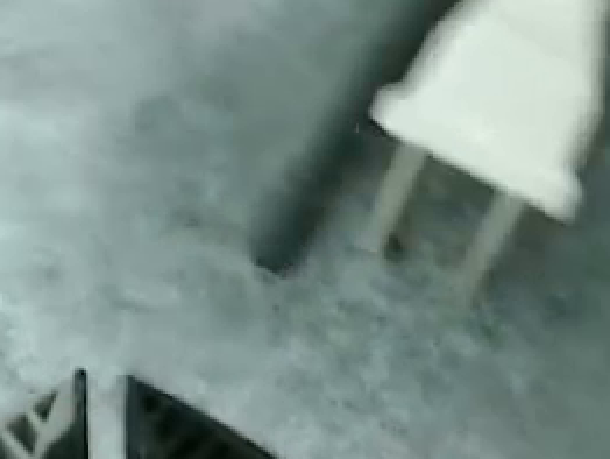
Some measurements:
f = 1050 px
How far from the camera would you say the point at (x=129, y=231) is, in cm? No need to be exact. 14 cm.
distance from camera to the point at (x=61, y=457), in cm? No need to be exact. Maybe 11 cm.
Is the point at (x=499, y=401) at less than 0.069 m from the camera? nope
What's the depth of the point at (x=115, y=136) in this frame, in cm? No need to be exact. Maybe 14 cm.
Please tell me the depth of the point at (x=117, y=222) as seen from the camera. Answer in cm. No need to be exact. Somewhere near 14 cm.
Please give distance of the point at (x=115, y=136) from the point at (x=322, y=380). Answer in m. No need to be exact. My estimate is 0.04 m.
